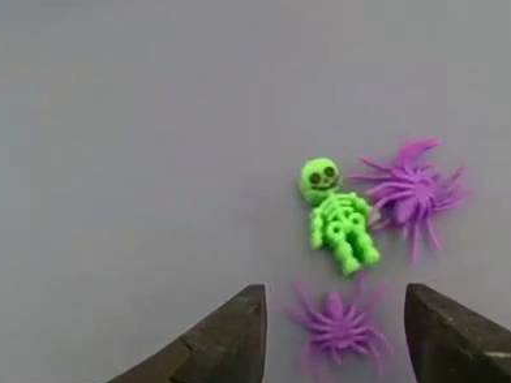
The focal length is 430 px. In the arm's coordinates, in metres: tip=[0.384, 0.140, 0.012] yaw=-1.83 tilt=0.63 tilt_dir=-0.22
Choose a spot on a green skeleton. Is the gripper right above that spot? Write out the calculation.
Green skeleton: pixel (338, 223)
Spot straight below the gripper: (340, 311)
Error right in the picture ≈ 0.000 m
Error up in the picture ≈ 0.025 m
Picture right, in the arm's axes = (cos(yaw), sin(yaw)) = (cos(-1.83), sin(-1.83)) = (-0.256, -0.967)
Picture up, in the arm's axes = (-sin(yaw), cos(yaw)) = (0.967, -0.256)
Move = error right * picture right + error up * picture up = 0.000 * (-0.256, -0.967) + 0.025 * (0.967, -0.256) = (0.024, -0.006) m
Goal = tip + move = (0.384, 0.140) + (0.024, -0.006) = (0.408, 0.134) m
Length of the move = sqrt(0.024^2 + (-0.006)^2) = 0.025 m
Lined up (within 0.02 m)? 0.025 >= 0.02, so no
